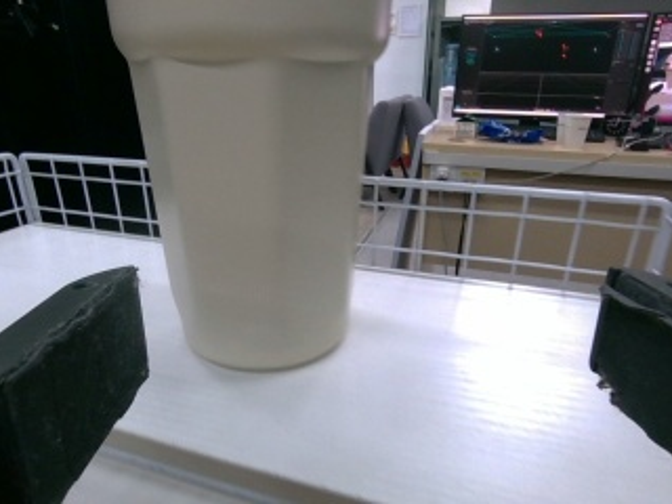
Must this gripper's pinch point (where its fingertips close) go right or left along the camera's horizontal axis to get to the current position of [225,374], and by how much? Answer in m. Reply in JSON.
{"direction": "left", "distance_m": 0.047}

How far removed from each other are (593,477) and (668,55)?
1.87m

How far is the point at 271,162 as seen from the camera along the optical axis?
0.14 metres

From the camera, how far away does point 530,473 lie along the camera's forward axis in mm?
127

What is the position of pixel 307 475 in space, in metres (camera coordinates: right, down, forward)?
(-0.008, 0.062, 0.126)

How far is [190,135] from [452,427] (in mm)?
121

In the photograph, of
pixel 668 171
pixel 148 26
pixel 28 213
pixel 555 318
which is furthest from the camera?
pixel 668 171

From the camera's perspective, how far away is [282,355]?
16.7 centimetres

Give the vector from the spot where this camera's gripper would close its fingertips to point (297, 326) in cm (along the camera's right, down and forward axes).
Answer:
(-2.1, 2.0, 5.2)

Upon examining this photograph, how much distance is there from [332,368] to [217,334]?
4.4 centimetres

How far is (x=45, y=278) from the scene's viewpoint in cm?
25.0

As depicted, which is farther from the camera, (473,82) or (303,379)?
(473,82)

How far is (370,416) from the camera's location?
0.15 m

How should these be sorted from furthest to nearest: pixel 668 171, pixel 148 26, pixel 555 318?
pixel 668 171 > pixel 555 318 > pixel 148 26

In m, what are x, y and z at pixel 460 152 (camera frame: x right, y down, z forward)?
(0.388, -0.310, 1.423)

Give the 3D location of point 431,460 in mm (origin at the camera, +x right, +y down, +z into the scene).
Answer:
(27, 60, 131)

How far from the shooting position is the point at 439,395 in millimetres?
158

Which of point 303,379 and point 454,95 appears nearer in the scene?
point 303,379

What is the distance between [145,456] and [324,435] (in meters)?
0.06

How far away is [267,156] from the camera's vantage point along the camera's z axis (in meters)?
0.14

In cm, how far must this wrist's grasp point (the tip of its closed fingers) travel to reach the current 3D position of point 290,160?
4.9

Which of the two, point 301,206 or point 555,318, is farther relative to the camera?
point 555,318

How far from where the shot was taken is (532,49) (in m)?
1.62

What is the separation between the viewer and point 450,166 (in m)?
1.46

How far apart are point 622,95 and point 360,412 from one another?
6.063 feet

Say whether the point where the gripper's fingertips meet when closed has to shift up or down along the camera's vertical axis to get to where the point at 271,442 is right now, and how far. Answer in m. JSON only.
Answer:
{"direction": "down", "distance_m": 0.051}

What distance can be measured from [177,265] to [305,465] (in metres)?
0.08
